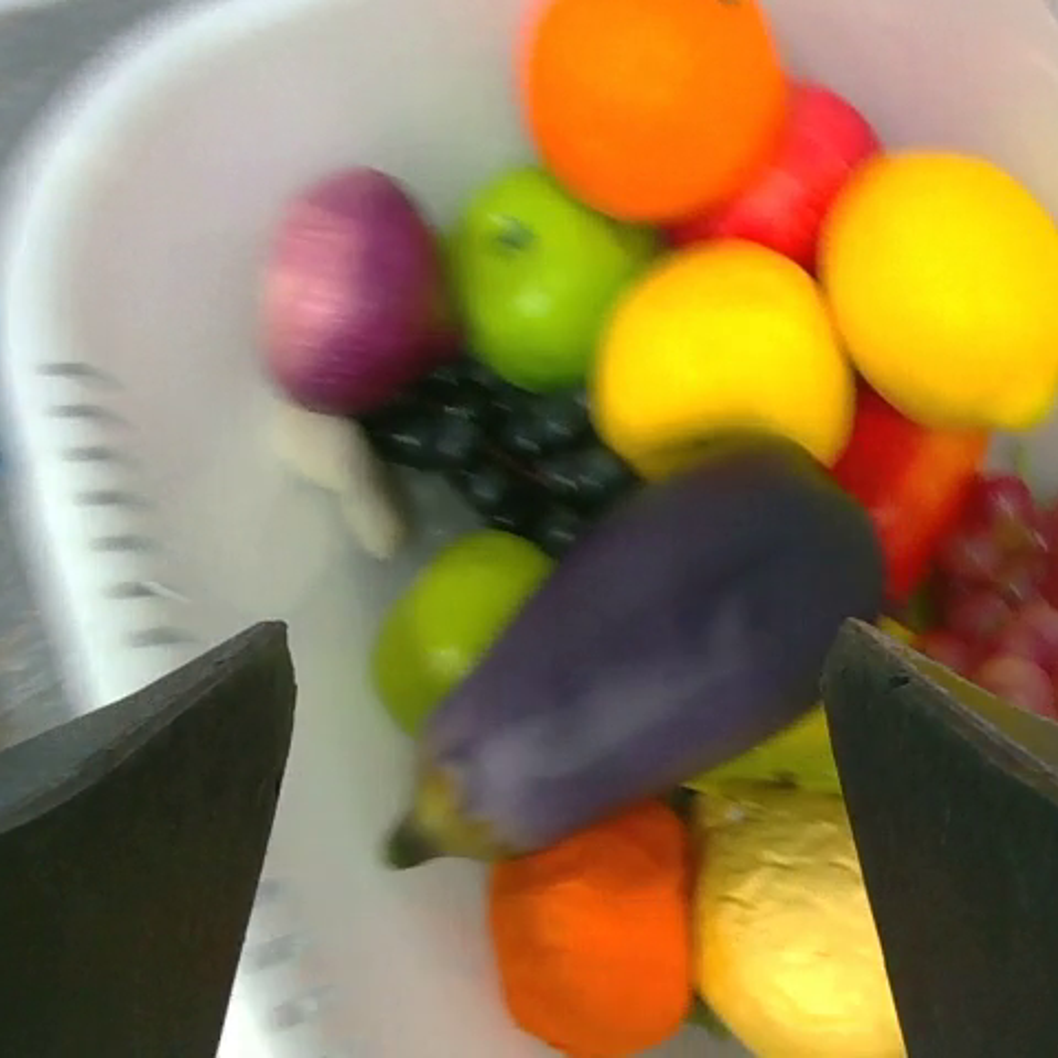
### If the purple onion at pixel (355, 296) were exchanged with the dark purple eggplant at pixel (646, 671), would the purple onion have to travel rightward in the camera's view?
Yes.

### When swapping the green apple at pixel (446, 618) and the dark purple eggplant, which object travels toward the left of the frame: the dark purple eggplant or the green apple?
The dark purple eggplant.

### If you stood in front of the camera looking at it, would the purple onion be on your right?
Yes.

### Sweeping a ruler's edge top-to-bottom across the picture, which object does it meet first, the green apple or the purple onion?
The purple onion.

